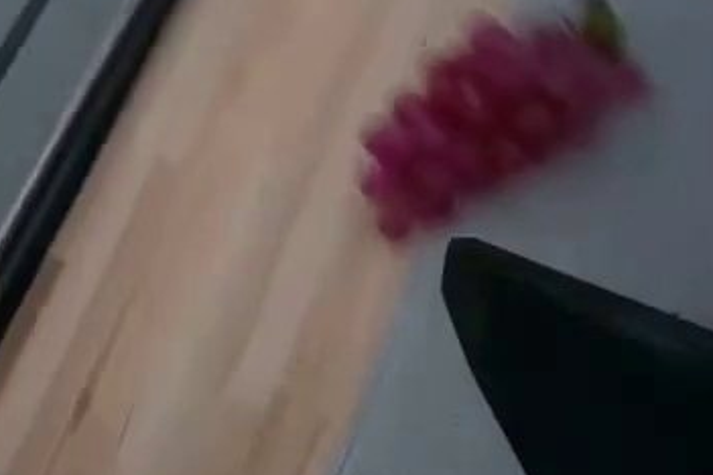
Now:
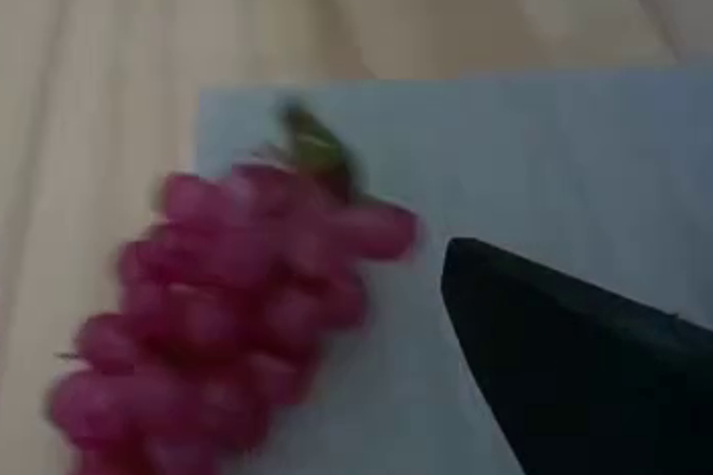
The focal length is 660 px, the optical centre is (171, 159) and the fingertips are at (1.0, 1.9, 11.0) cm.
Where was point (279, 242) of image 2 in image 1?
[540, 74]
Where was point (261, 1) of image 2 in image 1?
out of view
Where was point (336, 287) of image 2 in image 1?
[571, 109]
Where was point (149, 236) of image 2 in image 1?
[454, 56]
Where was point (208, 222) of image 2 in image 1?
[496, 52]
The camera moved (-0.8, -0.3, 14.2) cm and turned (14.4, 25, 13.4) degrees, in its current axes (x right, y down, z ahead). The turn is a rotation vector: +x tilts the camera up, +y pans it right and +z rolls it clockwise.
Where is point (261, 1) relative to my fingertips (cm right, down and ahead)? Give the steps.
Same point in image 1: out of view, so can't triangulate
Depth ≈ 30.9 cm
Right of the camera = (x - centre x) × depth / focal length = (261 - 171) × 30.9 / 660 = 4.2 cm
Down from the camera = (y - centre y) × depth / focal length = (1 - 159) × 30.9 / 660 = -7.4 cm
Offset = (right, down, depth) - fingertips = (4.2, -7.4, 30.9) - (1.0, 1.9, 11.0) = (3.2, -9.3, 19.9) cm
Would closing now pinch that exact spot? no
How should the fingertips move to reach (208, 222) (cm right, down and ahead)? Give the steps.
Same point in image 1: (496, 52)
Lens distortion: small, but the point shifts too little to triangulate reliably
Depth ≈ 18.6 cm
Right of the camera = (x - centre x) × depth / focal length = (208 - 171) × 18.6 / 660 = 1.0 cm
Down from the camera = (y - centre y) × depth / focal length = (222 - 159) × 18.6 / 660 = 1.8 cm
Offset = (right, down, depth) - fingertips = (1.0, 1.8, 18.6) - (1.0, 1.9, 11.0) = (0.0, -0.1, 7.6) cm
Would closing now pinch that exact spot? no
